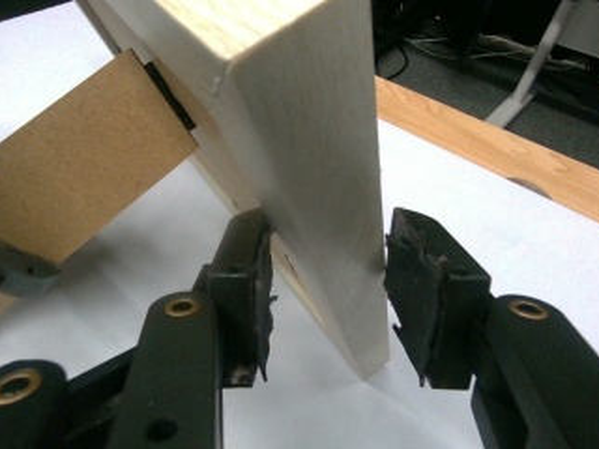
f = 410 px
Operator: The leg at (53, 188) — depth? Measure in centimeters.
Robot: About 16.7 cm
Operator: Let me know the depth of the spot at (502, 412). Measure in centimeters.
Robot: About 6.5 cm
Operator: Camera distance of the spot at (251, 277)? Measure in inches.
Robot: About 2.9 in
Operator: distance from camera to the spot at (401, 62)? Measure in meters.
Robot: About 1.744 m
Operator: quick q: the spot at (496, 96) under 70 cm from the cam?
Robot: Nope
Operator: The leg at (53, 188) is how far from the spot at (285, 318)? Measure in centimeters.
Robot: About 13.3 cm
